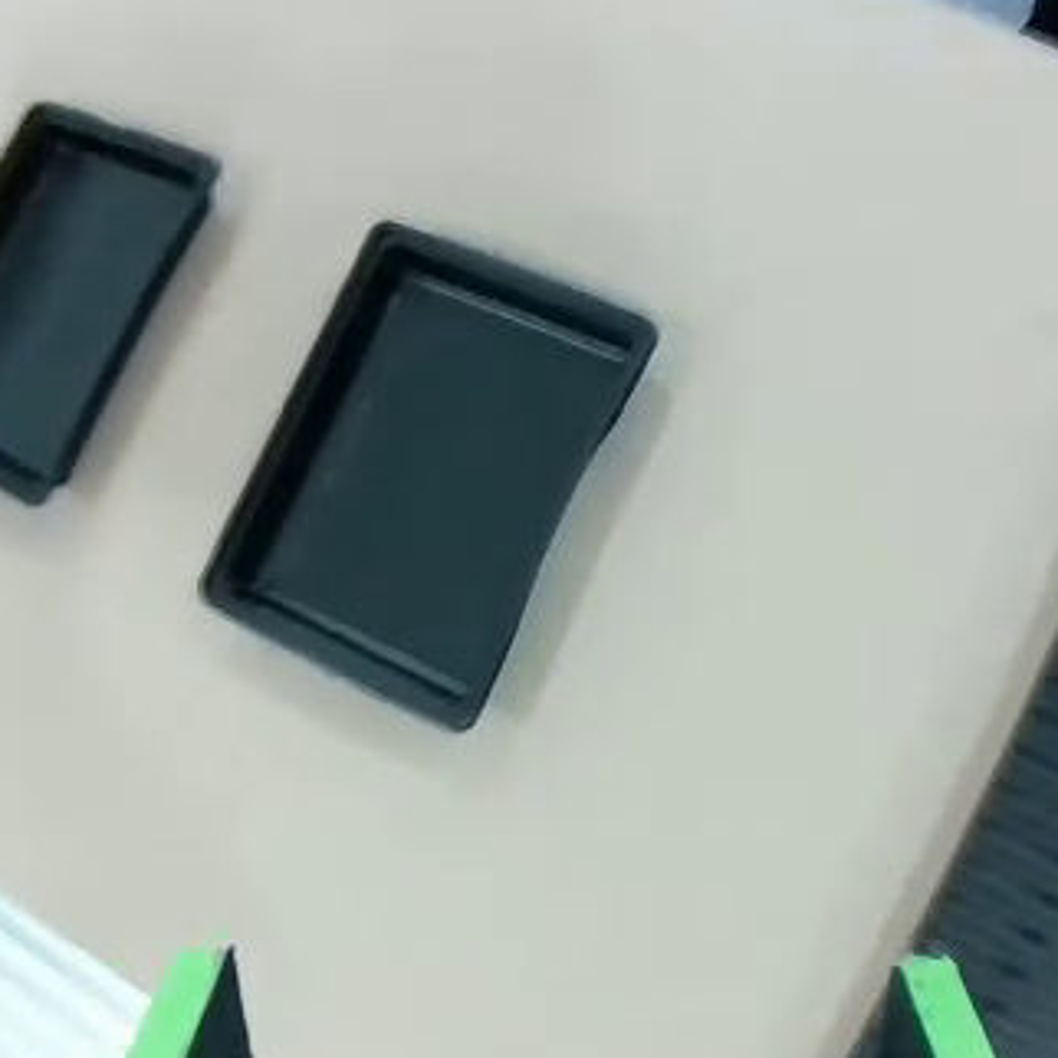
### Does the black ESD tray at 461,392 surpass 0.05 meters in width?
yes

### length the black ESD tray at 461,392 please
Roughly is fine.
0.19 meters or so.

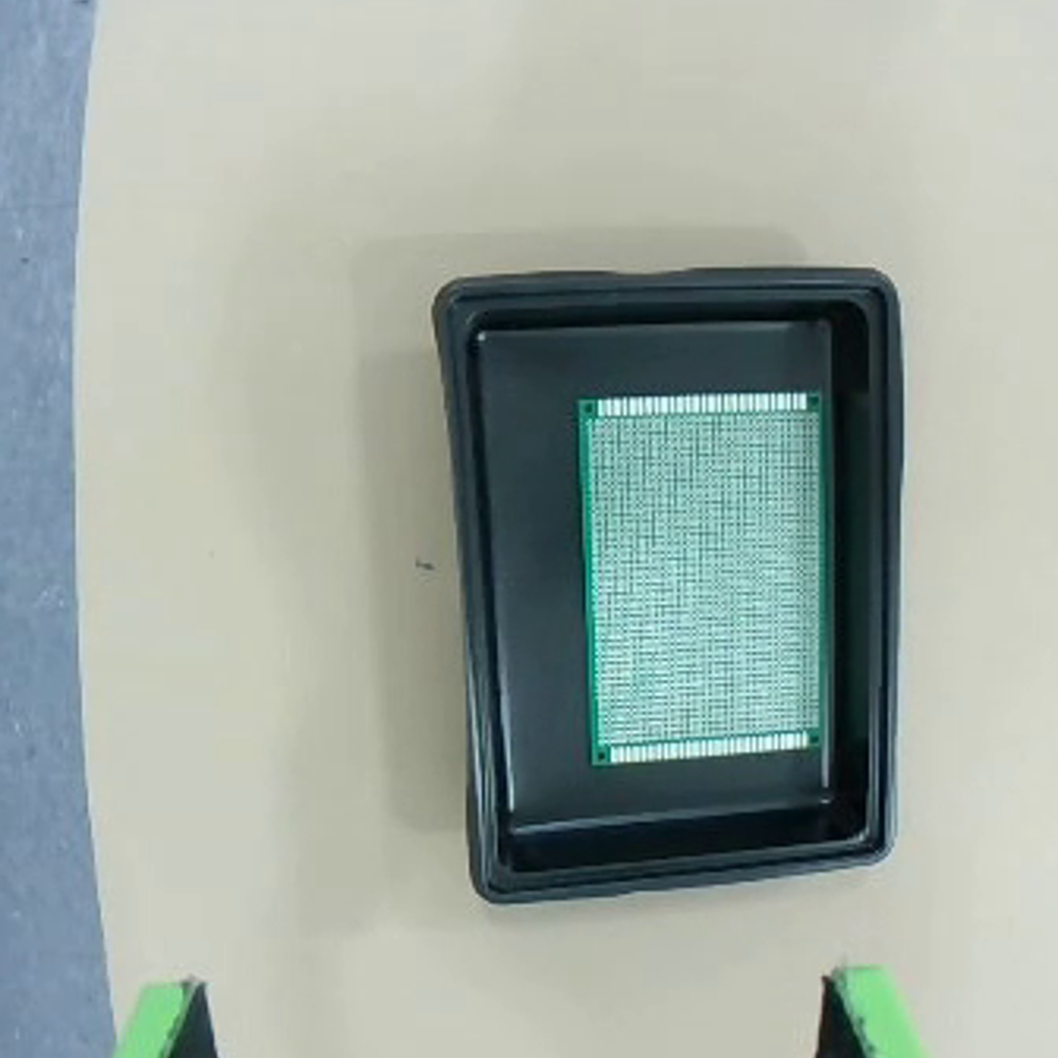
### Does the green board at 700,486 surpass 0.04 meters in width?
yes

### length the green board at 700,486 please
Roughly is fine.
0.12 meters or so.

